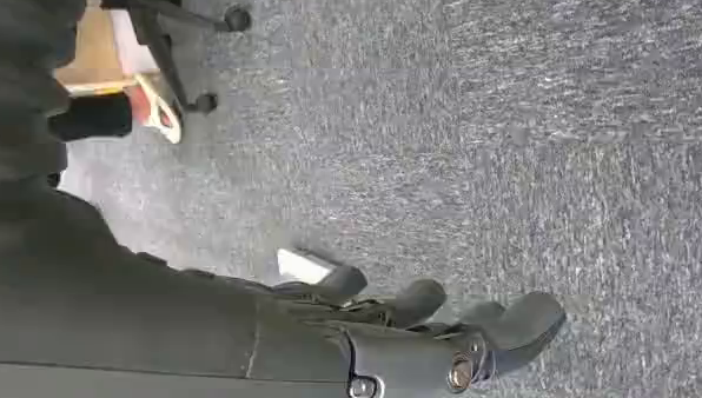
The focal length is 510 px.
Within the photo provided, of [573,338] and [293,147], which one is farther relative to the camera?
[293,147]

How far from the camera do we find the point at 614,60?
0.643 metres

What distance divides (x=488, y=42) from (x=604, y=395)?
58.5 centimetres

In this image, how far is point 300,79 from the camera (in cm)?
122.9

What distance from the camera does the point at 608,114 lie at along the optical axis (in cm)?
66.5

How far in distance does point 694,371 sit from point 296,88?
984 millimetres

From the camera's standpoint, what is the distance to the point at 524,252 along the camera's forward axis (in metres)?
0.825

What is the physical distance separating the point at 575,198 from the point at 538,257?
0.125m

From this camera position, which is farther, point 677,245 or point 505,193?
point 505,193

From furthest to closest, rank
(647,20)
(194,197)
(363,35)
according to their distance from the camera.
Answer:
1. (194,197)
2. (363,35)
3. (647,20)

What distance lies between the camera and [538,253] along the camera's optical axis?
803mm

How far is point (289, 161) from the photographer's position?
52.75 inches

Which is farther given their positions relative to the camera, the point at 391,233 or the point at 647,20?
the point at 391,233

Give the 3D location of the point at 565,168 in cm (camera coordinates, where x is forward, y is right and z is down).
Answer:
(73.4, 32.3, -4.5)

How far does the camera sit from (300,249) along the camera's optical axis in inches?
54.57

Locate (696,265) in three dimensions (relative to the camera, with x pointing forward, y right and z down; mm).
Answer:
(615, 447, 87)

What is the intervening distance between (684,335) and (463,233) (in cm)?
39.0

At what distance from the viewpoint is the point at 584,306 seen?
755mm

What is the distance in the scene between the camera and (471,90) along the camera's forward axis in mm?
841

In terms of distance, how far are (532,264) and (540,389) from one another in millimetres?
227

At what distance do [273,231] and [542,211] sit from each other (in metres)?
0.872

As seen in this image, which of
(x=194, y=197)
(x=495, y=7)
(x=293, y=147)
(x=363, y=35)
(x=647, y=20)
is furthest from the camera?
(x=194, y=197)

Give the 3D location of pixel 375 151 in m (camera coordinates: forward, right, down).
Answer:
(1.073, 0.053, -0.101)
